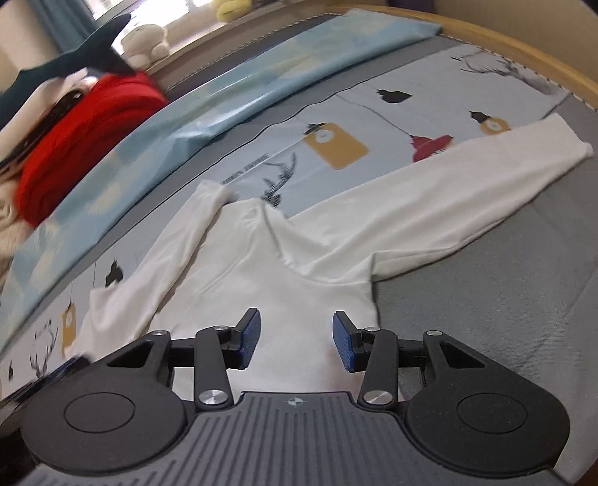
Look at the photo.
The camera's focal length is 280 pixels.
the surface at (425, 53) depth from viewpoint = 50cm
the surface at (484, 181) distance from the surface at (493, 312) = 17cm
the surface at (202, 65) compared to the surface at (533, 287), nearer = The surface at (533, 287)
estimated depth of the surface at (484, 181) = 29cm
